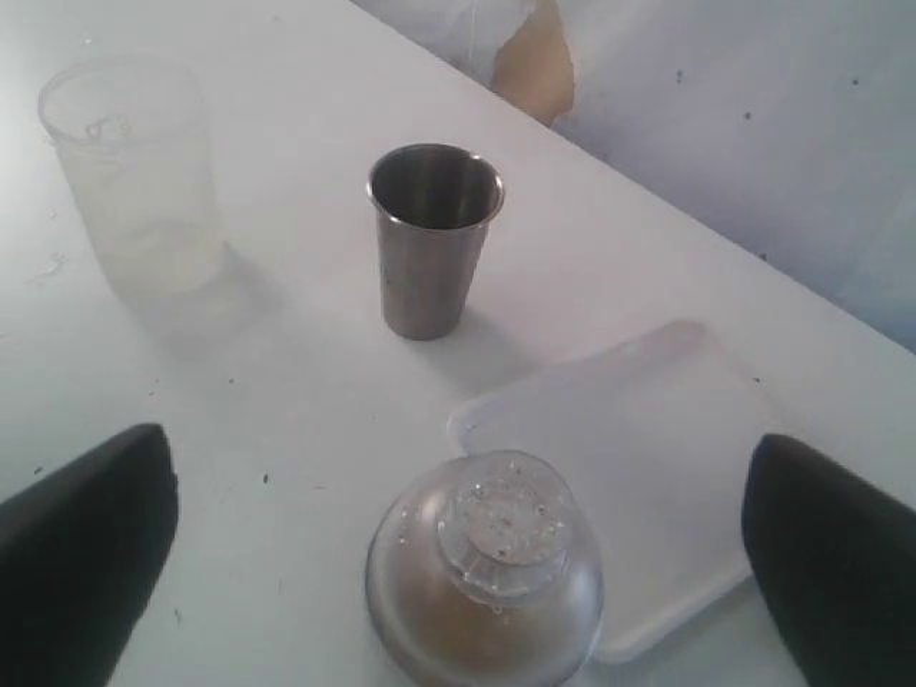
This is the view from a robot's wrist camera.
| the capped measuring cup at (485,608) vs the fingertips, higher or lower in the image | lower |
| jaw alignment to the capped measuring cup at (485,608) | 0.3 inches right, 3.6 inches down |
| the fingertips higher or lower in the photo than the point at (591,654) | higher |
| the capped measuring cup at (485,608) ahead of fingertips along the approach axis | 3.0 inches |
